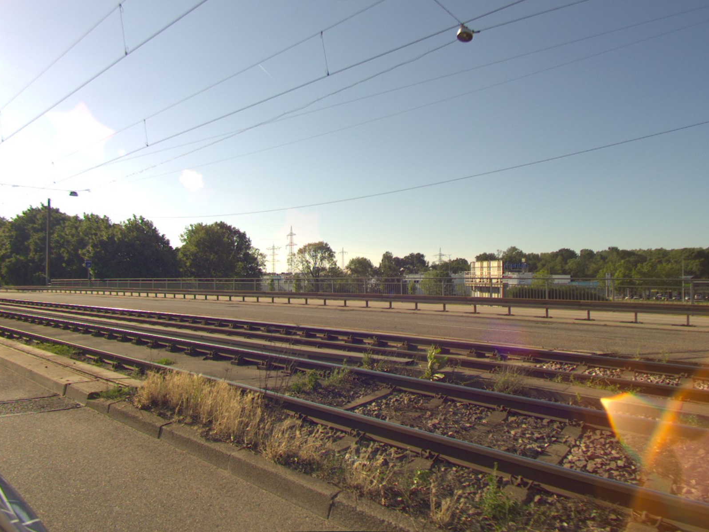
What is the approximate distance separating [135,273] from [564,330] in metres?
50.7

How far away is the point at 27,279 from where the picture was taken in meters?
62.8

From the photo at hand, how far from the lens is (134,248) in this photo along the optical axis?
51468 millimetres

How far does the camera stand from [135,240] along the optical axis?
180 feet

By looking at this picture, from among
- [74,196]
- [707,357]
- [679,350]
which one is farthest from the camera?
[74,196]

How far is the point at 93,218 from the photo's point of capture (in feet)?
202

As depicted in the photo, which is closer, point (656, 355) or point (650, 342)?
point (656, 355)

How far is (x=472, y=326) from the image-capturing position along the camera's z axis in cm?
1301

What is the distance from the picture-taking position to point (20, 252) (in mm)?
69371

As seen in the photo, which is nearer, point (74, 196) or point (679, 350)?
point (679, 350)

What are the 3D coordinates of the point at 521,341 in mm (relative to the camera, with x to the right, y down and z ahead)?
(3717, 1621, 9903)

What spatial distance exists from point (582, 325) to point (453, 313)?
16.4 feet

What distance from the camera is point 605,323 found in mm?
13896

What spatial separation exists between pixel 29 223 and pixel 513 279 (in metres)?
80.0

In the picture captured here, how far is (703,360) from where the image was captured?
305 inches

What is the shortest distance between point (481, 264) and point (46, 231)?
6259cm

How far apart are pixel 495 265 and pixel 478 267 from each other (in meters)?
2.60

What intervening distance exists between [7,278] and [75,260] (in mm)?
17606

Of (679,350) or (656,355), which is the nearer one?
(656,355)

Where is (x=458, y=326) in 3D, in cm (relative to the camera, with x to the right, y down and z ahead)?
(309, 175, 1323)

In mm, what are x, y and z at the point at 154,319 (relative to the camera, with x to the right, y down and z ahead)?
(-6635, 1744, 14574)

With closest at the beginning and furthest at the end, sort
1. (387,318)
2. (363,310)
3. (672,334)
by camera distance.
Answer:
(672,334) → (387,318) → (363,310)

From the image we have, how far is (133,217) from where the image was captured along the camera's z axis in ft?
194
